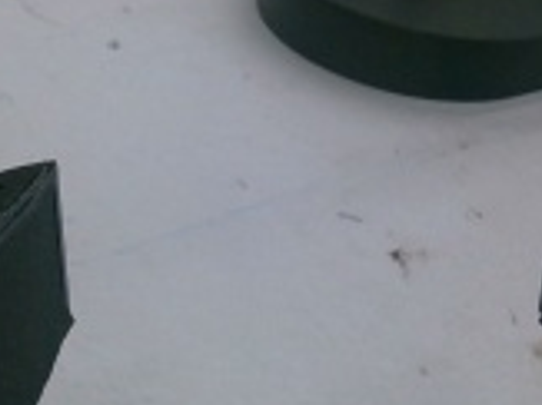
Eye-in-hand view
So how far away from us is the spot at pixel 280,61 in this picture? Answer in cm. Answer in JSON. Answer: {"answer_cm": 31.8}
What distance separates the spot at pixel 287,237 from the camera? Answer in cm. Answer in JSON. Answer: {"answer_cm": 23.3}
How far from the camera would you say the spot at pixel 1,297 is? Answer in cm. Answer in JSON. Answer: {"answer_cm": 8.1}
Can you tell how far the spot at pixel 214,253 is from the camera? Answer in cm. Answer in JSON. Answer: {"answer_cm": 22.3}
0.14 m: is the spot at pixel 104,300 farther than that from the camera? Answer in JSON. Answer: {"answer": true}
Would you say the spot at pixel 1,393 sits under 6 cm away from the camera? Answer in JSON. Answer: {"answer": false}
